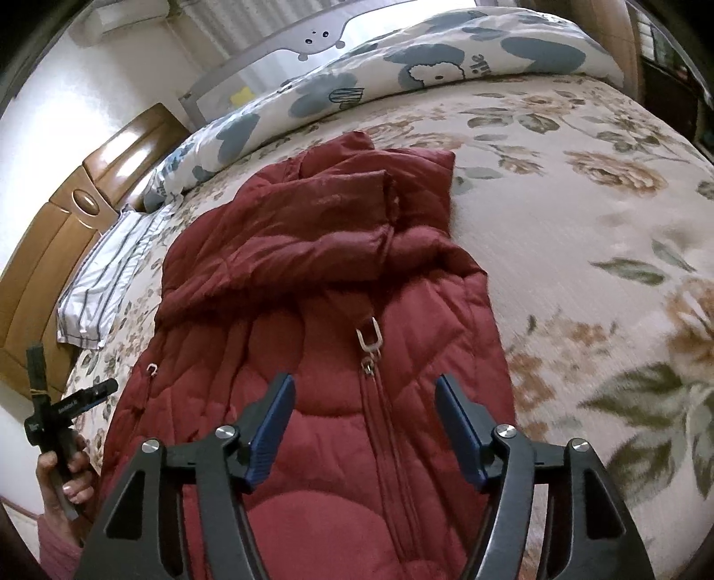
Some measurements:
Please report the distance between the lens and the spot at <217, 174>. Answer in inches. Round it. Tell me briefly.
The spot at <217, 174> appears at a camera distance of 31 in.
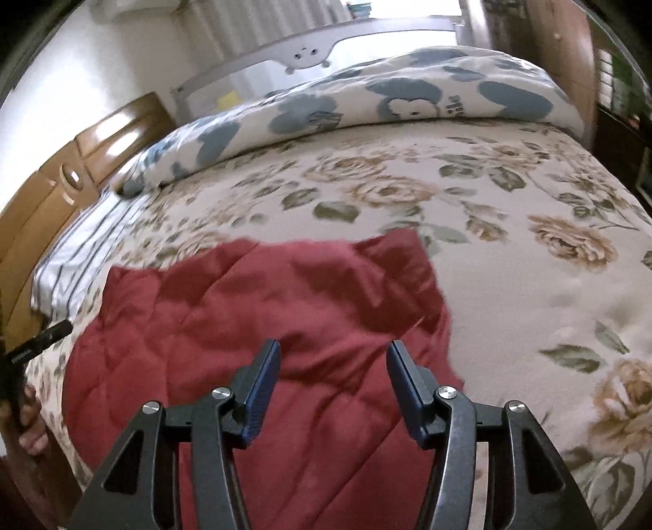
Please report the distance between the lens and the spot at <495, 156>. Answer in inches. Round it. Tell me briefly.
The spot at <495, 156> appears at a camera distance of 15 in.
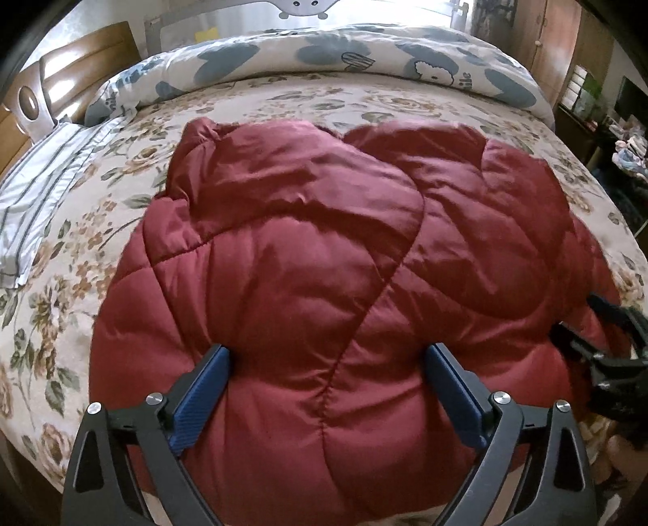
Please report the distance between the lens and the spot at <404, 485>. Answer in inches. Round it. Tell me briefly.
The spot at <404, 485> appears at a camera distance of 3 in.
